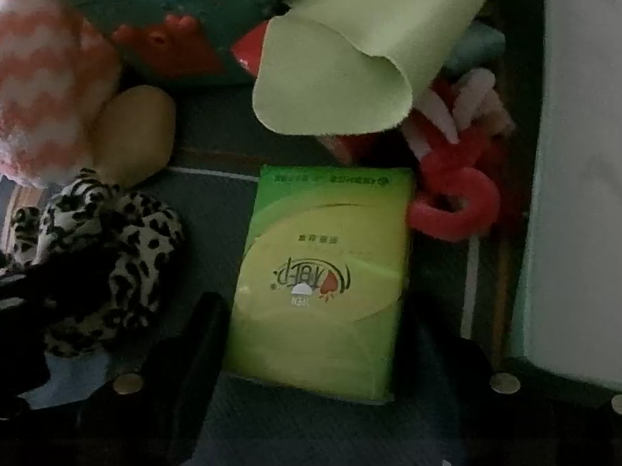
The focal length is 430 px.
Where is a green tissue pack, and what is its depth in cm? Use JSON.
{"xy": [324, 263], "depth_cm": 10.6}
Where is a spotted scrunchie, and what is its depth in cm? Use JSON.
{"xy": [124, 297], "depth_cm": 11.6}
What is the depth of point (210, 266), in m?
0.13
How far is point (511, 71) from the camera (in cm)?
13.2
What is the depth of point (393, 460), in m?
0.09
